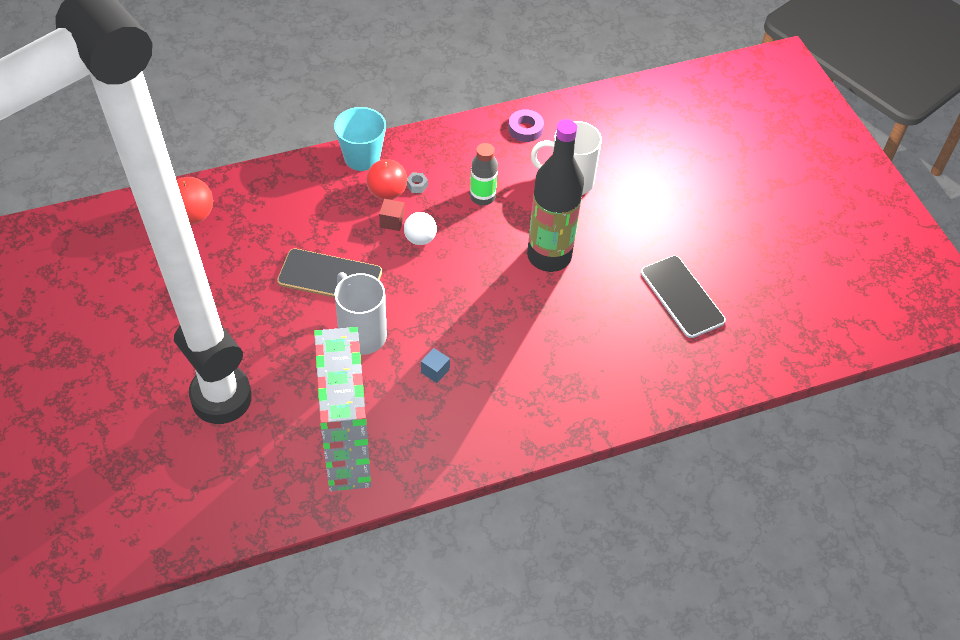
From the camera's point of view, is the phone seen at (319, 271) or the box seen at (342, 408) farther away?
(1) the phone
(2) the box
(1)
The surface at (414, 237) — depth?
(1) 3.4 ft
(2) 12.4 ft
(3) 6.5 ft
(3)
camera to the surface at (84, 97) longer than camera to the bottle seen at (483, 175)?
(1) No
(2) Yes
(2)
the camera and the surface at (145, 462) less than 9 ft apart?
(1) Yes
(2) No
(1)
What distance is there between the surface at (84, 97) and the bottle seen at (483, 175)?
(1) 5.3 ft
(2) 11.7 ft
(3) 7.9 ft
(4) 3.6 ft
(1)
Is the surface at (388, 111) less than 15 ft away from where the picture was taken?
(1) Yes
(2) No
(1)
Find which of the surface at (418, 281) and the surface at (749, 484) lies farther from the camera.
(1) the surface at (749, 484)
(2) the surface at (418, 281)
(1)
